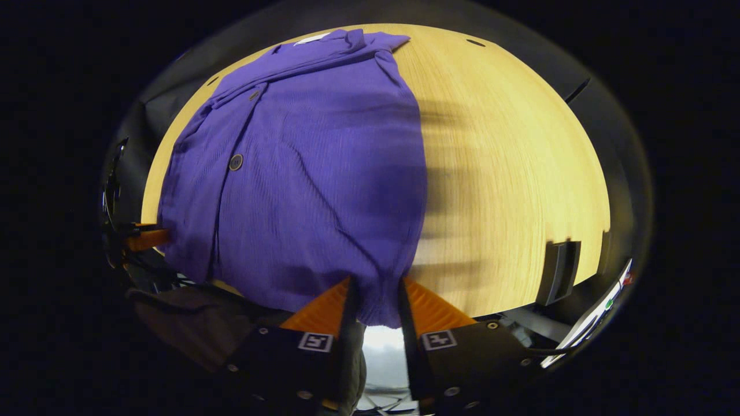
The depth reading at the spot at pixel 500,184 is 13 centimeters.
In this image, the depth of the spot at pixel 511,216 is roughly 13 centimeters.
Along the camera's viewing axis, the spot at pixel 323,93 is 16 centimeters out.
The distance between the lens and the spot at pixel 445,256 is 13 centimeters.
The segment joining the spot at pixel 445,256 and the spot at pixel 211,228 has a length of 23 centimeters.
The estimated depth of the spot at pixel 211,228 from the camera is 14 centimeters.
